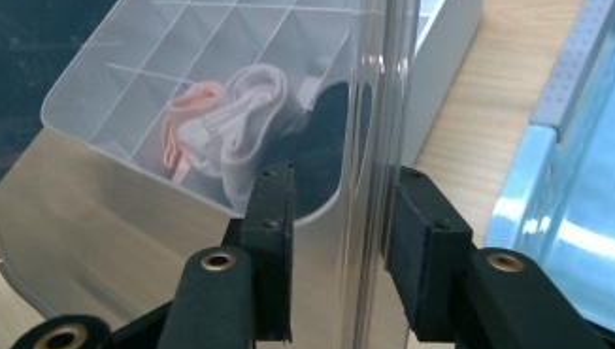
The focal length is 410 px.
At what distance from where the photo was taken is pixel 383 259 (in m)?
0.097

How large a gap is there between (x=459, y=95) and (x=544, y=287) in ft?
0.761

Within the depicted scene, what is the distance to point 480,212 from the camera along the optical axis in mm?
235

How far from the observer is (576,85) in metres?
0.161

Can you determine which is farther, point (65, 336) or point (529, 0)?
point (529, 0)

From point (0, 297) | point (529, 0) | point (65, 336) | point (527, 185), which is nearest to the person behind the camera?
point (65, 336)

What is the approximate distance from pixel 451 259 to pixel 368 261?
0.93 inches

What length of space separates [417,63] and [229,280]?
0.180 meters

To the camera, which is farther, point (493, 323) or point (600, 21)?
point (600, 21)

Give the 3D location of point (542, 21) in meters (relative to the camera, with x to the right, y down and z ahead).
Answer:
(0.159, -0.104, 0.278)

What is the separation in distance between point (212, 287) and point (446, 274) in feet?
0.139

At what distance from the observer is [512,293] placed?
64 mm

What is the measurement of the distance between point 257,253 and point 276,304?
0.034 feet

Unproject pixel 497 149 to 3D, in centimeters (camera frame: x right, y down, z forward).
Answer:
(11.4, -1.5, 24.8)

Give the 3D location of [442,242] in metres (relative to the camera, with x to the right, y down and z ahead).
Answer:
(0.024, 0.012, 0.075)

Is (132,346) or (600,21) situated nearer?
(132,346)

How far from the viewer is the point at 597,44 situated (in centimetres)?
16.9

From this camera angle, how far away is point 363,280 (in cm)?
9.6

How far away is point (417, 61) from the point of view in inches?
8.42

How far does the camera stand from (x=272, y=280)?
0.077 metres

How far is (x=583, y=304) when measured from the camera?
0.635 feet

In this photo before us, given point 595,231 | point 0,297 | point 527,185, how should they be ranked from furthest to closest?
point 0,297, point 595,231, point 527,185

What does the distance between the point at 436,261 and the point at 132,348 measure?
54 mm
